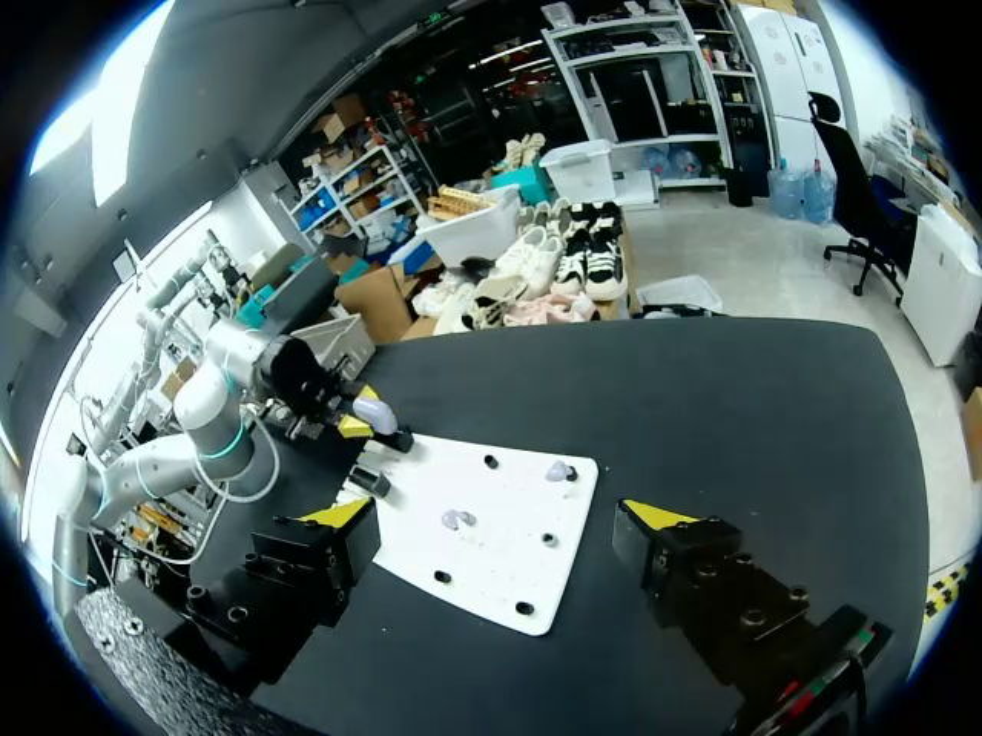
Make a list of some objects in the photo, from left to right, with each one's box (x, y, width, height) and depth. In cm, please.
cardboard box: [322, 149, 36, 24], 276.1 cm
cardboard box: [336, 268, 77, 75], 159.4 cm
cardboard box: [342, 169, 34, 26], 294.1 cm
cardboard box: [348, 193, 31, 26], 329.1 cm
white pegboard: [359, 434, 239, 202], 26.1 cm
cardboard box: [400, 317, 37, 25], 108.9 cm
white plastic bin: [416, 184, 106, 83], 113.5 cm
white sneaker: [460, 276, 68, 55], 81.4 cm
teal storage bin: [489, 163, 60, 42], 121.4 cm
white sneaker: [489, 227, 57, 51], 95.3 cm
white sneaker: [522, 238, 43, 63], 91.7 cm
white plastic bin: [540, 140, 75, 62], 107.9 cm
black sneaker: [551, 228, 40, 68], 84.2 cm
black sneaker: [585, 228, 43, 74], 77.9 cm

